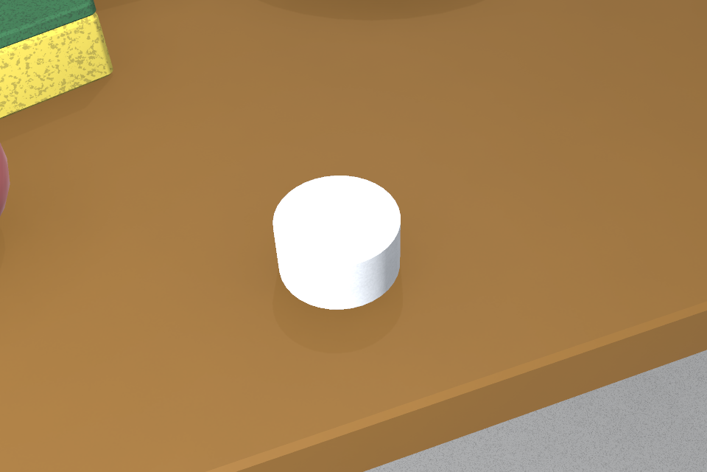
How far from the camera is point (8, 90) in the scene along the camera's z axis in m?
0.343

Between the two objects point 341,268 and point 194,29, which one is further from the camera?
point 194,29

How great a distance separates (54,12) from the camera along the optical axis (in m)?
0.338

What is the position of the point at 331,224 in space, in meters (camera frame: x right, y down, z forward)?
(-0.007, -0.004, 0.273)

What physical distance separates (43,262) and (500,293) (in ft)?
0.518

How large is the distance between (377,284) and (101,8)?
0.225m

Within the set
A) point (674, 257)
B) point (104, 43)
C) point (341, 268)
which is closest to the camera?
point (341, 268)

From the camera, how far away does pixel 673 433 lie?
1014 millimetres

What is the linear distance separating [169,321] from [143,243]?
3.8 cm

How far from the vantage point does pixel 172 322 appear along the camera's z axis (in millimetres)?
274

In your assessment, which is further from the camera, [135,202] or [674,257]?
[135,202]

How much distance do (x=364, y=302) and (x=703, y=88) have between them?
180mm

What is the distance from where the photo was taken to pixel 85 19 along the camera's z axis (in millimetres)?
346

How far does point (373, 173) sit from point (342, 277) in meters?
0.068

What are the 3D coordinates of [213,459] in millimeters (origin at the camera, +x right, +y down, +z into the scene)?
(-40, 63, 240)

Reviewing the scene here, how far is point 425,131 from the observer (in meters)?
0.337

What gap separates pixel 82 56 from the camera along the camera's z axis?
0.354 meters

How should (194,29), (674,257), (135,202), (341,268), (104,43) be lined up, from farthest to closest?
(194,29) → (104,43) → (135,202) → (674,257) → (341,268)

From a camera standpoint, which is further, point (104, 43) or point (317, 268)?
point (104, 43)

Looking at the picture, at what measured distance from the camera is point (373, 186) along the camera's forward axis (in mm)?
285

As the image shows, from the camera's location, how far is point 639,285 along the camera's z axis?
0.279 m

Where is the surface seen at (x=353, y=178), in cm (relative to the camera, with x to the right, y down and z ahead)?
(0.0, -1.9, 28.7)

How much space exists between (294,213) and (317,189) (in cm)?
1.3
